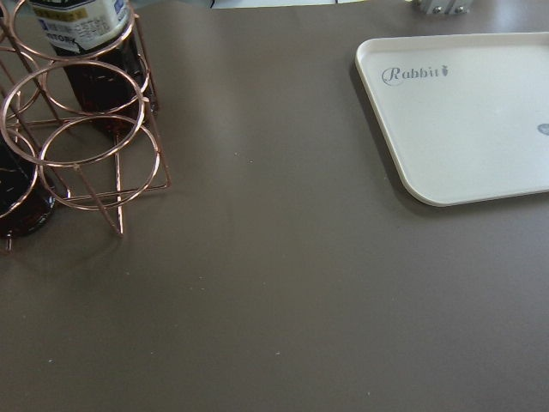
Is pixel <310, 138> or pixel <337, 33> the nearer one?

Pixel <310, 138>.

Is pixel <68, 63> or pixel <527, 393> the nearer one?

Pixel <68, 63>.

How far does the camera sit from pixel <389, 308>?

About 0.336 m.

From this vantage point, how far off is pixel <202, 205>?

About 0.360 m.

